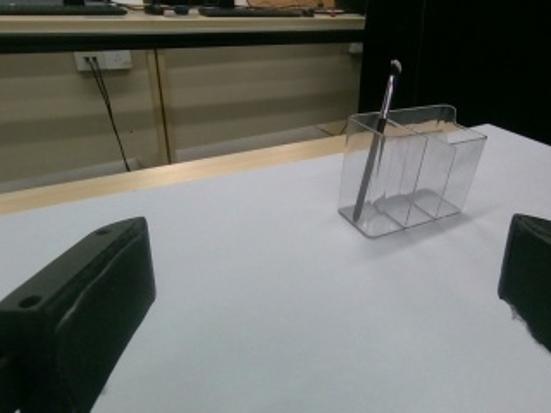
Not the length, the width: how wide is the organizer?
(A) 61 mm
(B) 90 mm
(C) 133 mm
Answer: (C) 133 mm
Depth estimate for the organizer, please.
(A) 616 mm
(B) 319 mm
Answer: (B) 319 mm
